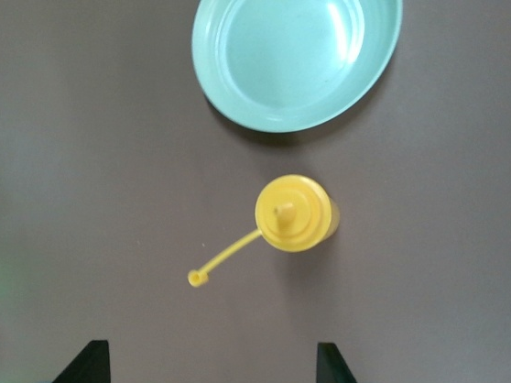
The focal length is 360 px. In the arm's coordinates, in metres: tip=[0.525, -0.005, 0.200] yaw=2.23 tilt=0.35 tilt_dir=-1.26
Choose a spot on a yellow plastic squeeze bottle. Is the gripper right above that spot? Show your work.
Yellow plastic squeeze bottle: at (296, 213)
Where the gripper would land: (293, 280)
Gap right in the image ≈ 0.028 m
Gap up in the image ≈ 0.064 m
Image right, in the arm's axes = (cos(yaw), sin(yaw)) = (cos(2.23), sin(2.23)) = (-0.612, 0.790)
Image up, in the arm's axes = (-sin(yaw), cos(yaw)) = (-0.790, -0.612)
Move = gap right * image right + gap up * image up = 0.028 * (-0.612, 0.790) + 0.064 * (-0.790, -0.612) = (-0.068, -0.017) m
New position = tip + move = (0.525, -0.005) + (-0.068, -0.017) = (0.457, -0.022) m
Length of the move = sqrt((-0.068)^2 + (-0.017)^2) = 0.070 m
Lined up (within 0.02 m)? 0.070 >= 0.02, so no
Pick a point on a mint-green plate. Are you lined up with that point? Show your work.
Mint-green plate: at (281, 66)
Where the gripper would land: (293, 280)
Gap right in the image ≈ -0.009 m
Gap up in the image ≈ 0.217 m
Image right, in the arm's axes = (cos(yaw), sin(yaw)) = (cos(2.23), sin(2.23)) = (-0.612, 0.790)
Image up, in the arm's axes = (-sin(yaw), cos(yaw)) = (-0.790, -0.612)
Move = gap right * image right + gap up * image up = -0.009 * (-0.612, 0.790) + 0.217 * (-0.790, -0.612) = (-0.166, -0.140) m
New position = tip + move = (0.525, -0.005) + (-0.166, -0.140) = (0.359, -0.145) m
Length of the move = sqrt((-0.166)^2 + (-0.140)^2) = 0.217 m
Lined up (within 0.02 m)? 0.217 >= 0.02, so no
